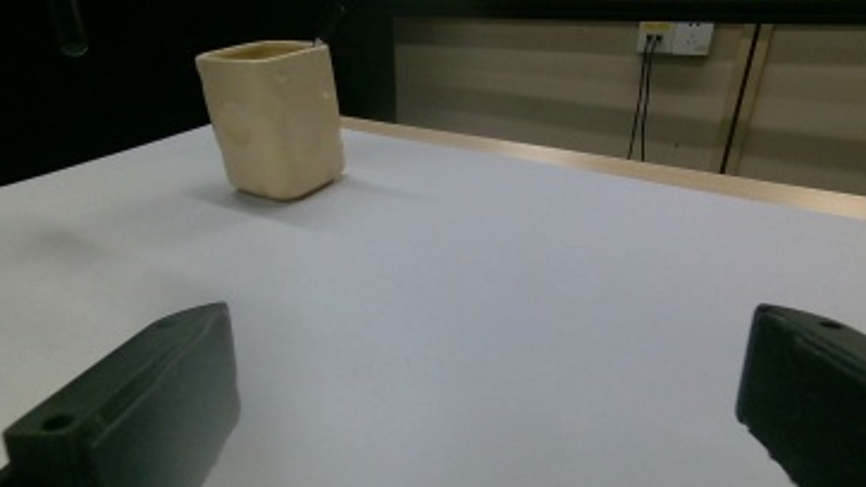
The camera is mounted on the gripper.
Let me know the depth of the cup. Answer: 0.363 metres.
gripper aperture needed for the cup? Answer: Maybe 0.096 metres.
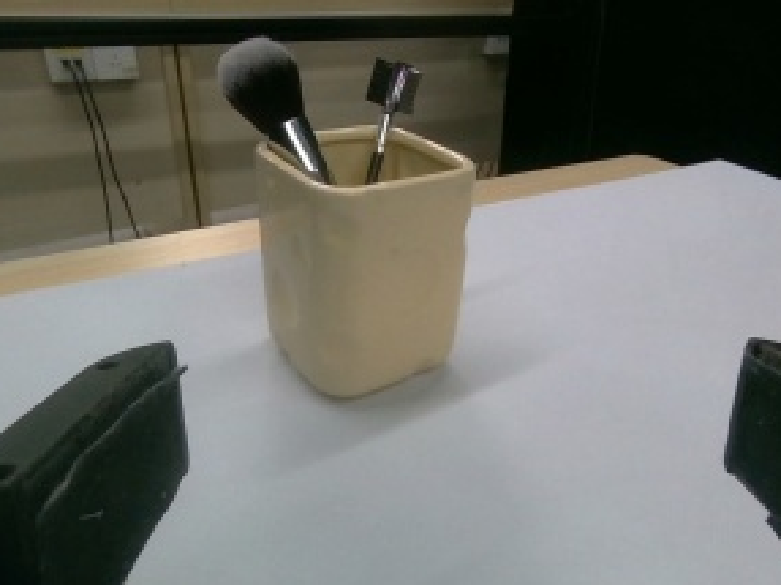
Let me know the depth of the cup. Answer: 0.237 metres.
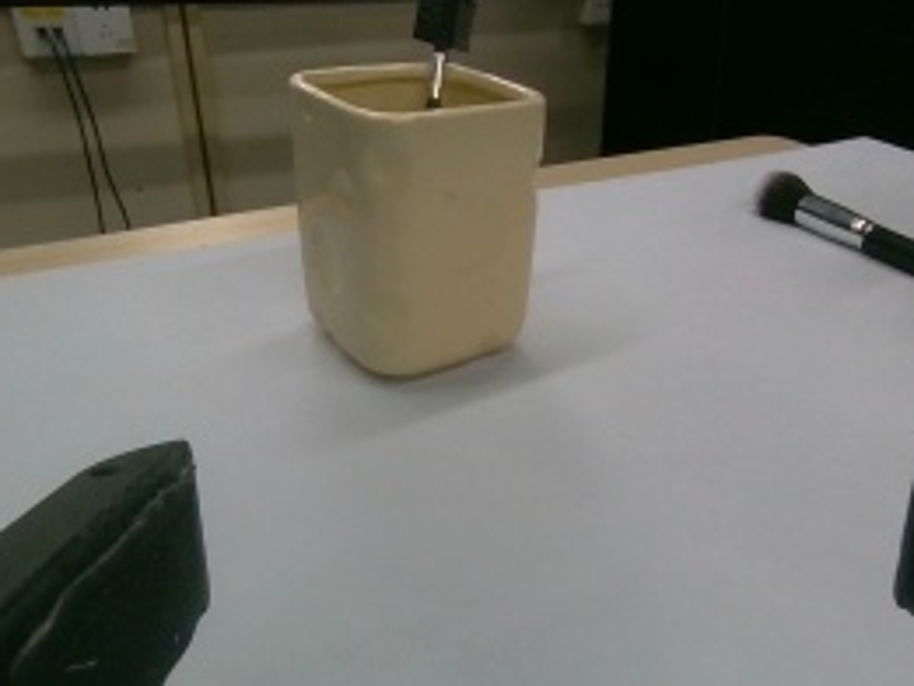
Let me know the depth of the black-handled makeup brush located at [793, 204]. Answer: 0.490 metres.
